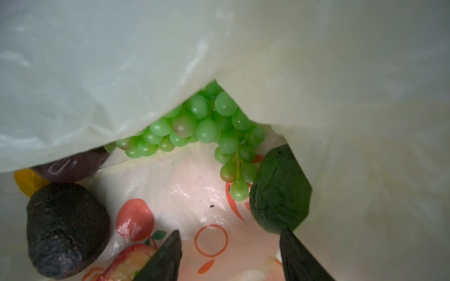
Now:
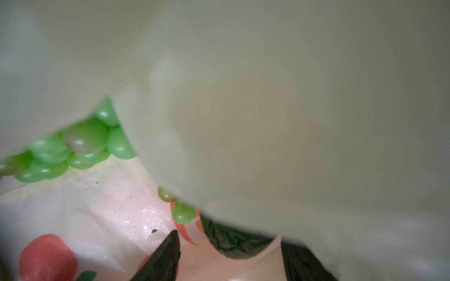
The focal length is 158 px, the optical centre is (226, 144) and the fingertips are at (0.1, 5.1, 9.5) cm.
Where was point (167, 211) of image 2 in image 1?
[223, 191]
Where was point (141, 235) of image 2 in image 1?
[200, 208]
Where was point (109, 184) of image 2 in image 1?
[180, 165]
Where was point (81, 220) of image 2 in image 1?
[159, 191]
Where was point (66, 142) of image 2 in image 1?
[174, 127]
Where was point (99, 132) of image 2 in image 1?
[192, 122]
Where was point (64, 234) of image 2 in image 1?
[148, 199]
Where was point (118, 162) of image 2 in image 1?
[188, 149]
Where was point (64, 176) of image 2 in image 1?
[153, 156]
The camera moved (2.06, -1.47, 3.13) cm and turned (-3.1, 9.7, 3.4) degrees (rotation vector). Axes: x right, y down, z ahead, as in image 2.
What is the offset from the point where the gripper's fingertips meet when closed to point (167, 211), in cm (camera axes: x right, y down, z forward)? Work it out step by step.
In image 1: (223, 191)
Lens distortion: small
Without the rotation = (223, 191) rotated by (3.1, -9.7, -3.4) degrees = (199, 183)
Parallax in x = 199 - 167 = 32 px
Pixels from centre = 199 - 226 = -27 px
Depth = (focal length * move right - pixels from centre * move ahead) / parallax = (158 * 2.06 - (-27) * 3.13) / 32 = (325.48 - (-84.51)) / 32 = 409.99 / 32 = 12.8 cm
Right of the camera ~ -4.8 cm
Down from the camera ~ 5.1 cm
Offset = (right, down, depth) - fingertips = (-4.8, 5.1, 12.8) - (0.1, 5.1, 9.5) = (-4.9, 0.0, 3.3) cm
Between the fingers? no
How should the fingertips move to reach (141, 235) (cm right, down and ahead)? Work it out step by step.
In image 1: (200, 208)
Lens distortion: small
Without the rotation = (200, 208) rotated by (3.1, -9.7, -3.4) degrees = (176, 203)
Parallax in x = 176 - 141 = 35 px
Pixels from centre = 176 - 226 = -50 px
Depth = (focal length * move right - pixels from centre * move ahead) / parallax = (158 * 2.06 - (-50) * 3.13) / 35 = (325.48 - (-156.5)) / 35 = 481.98 / 35 = 13.8 cm
Right of the camera ~ -7.5 cm
Down from the camera ~ 7.4 cm
Offset = (right, down, depth) - fingertips = (-7.5, 7.4, 13.8) - (0.1, 5.1, 9.5) = (-7.6, 2.3, 4.3) cm
Between the fingers? no
